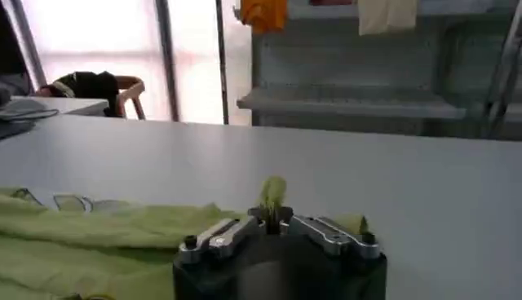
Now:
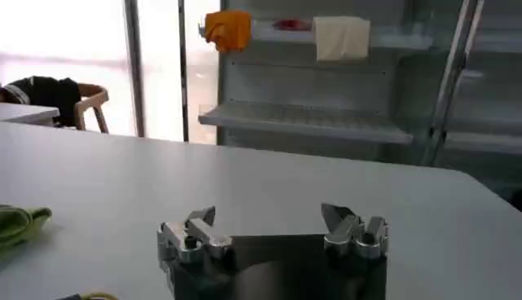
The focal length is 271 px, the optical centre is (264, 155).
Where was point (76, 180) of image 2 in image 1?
[147, 165]
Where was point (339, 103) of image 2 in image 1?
[379, 80]
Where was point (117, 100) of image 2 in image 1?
[151, 90]
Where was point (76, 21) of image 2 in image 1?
[110, 15]
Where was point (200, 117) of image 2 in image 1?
[238, 102]
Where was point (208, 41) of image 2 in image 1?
[244, 23]
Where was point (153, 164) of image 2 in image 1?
[214, 147]
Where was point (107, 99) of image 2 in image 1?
[143, 89]
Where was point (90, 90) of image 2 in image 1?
[128, 82]
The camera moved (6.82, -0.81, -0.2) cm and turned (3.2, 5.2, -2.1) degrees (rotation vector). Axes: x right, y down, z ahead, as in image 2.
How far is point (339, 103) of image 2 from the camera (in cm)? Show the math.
In image 1: (379, 80)
Lens distortion: small
Corrected for the turn = (379, 80) rotated by (-3.2, -5.2, 2.1) degrees = (352, 102)
Parallax in x = 352 - 339 = 13 px
Pixels from centre = 352 - 264 = 88 px
Depth = (focal length * move right - pixels from centre * move ahead) / parallax = (271 * 6.82 - 88 * (-0.2)) / 13 = (1848.22 - (-17.6)) / 13 = 1865.82 / 13 = 143.5 cm
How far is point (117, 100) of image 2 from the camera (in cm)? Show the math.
In image 1: (151, 90)
Lens distortion: small
Corrected for the turn = (151, 90) rotated by (-3.2, -5.2, 2.1) degrees = (125, 99)
Parallax in x = 125 - 117 = 8 px, too small to triangulate
Depth by eye: about 195.7 cm
